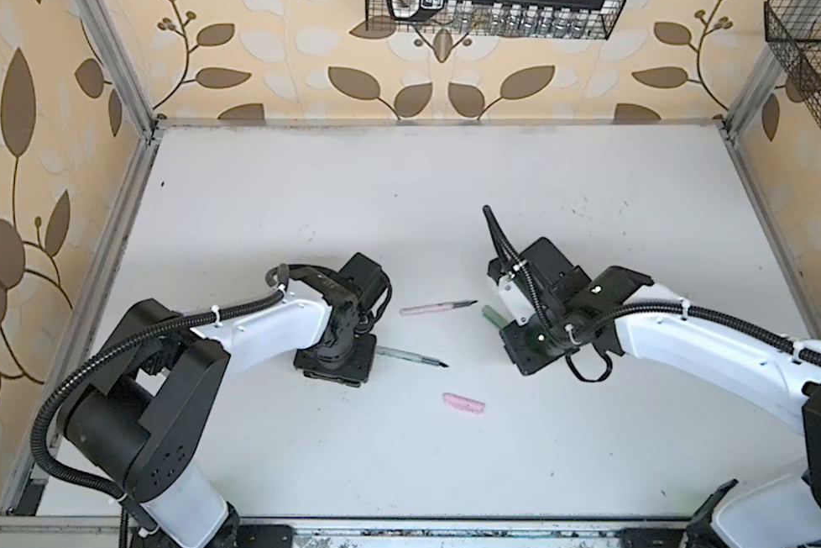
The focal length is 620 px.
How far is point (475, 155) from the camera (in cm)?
124.4
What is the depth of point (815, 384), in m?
0.457
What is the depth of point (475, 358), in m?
0.905
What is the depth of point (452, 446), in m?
0.868
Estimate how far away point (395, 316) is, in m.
0.957
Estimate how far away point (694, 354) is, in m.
0.533
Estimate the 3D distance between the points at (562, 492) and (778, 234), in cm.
64.8
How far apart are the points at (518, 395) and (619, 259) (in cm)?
29.2
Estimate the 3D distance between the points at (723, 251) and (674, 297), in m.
0.526
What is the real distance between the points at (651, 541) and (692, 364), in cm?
36.7
